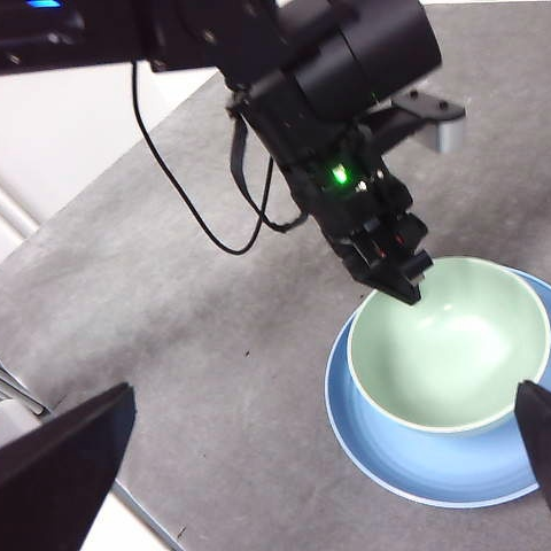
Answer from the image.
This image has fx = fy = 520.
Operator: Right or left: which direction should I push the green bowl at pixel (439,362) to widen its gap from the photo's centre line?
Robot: right
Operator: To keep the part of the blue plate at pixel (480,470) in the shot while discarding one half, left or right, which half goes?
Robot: left
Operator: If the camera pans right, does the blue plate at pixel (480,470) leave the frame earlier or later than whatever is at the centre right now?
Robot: later
